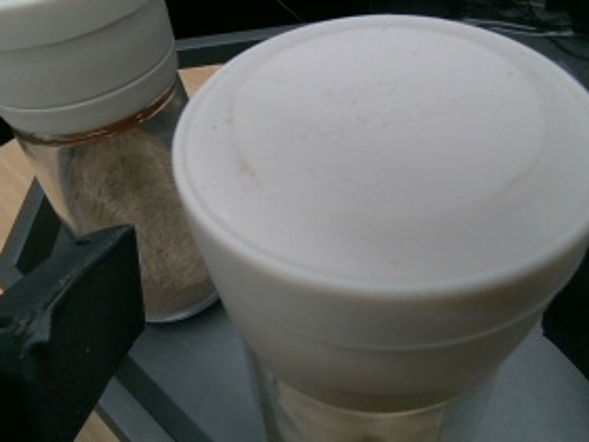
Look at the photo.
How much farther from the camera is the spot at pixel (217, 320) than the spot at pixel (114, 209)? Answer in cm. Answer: I'd say 4.5 centimeters.
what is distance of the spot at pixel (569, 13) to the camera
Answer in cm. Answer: I'd say 236.8 centimeters.
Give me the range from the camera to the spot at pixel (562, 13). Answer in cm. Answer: I'd say 239.8 centimeters.
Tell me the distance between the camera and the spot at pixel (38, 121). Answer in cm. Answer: It's about 14.0 centimeters away.
